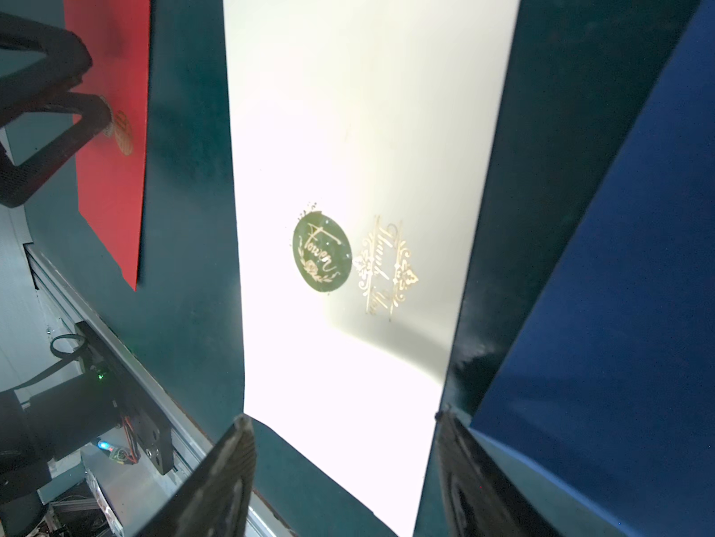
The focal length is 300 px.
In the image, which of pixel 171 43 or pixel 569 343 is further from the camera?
pixel 171 43

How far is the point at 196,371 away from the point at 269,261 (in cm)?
13.0

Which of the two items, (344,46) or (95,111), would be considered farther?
(95,111)

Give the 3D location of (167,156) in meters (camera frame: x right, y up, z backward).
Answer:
(-0.111, 0.061, -0.167)

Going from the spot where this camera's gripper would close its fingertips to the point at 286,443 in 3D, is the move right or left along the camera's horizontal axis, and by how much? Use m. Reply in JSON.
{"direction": "left", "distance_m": 0.036}

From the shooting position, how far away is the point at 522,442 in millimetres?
96

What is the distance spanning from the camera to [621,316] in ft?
0.250

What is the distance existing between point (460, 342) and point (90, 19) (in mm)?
275

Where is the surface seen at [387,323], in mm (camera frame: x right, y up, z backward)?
(11, -19, -113)

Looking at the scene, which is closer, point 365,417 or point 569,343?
point 569,343

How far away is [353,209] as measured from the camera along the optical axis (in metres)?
0.108

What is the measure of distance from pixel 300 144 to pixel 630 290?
10.6cm

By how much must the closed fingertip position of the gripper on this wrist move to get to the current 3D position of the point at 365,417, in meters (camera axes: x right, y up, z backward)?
(0.009, -0.011, -0.035)

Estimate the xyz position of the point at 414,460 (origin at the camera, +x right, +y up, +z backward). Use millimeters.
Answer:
(22, -71, -123)

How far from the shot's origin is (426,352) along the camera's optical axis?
0.108 metres

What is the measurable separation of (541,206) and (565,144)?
0.046 ft

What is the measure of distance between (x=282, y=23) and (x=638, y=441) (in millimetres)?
158

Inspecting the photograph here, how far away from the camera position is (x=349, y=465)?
145mm

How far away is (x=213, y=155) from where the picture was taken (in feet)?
0.473

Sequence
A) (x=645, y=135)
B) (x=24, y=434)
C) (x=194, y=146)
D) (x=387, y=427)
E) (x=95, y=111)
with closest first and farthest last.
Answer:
1. (x=645, y=135)
2. (x=387, y=427)
3. (x=194, y=146)
4. (x=95, y=111)
5. (x=24, y=434)

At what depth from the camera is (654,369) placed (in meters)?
0.076

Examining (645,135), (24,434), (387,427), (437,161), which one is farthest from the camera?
(24,434)

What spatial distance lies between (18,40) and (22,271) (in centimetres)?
49.2

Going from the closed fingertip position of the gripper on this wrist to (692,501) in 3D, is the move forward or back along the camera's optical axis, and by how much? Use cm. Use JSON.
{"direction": "back", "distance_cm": 1.7}

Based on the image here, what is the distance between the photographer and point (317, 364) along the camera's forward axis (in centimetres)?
13.9

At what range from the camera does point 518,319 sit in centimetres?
8.9

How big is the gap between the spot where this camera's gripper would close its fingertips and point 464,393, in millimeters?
43
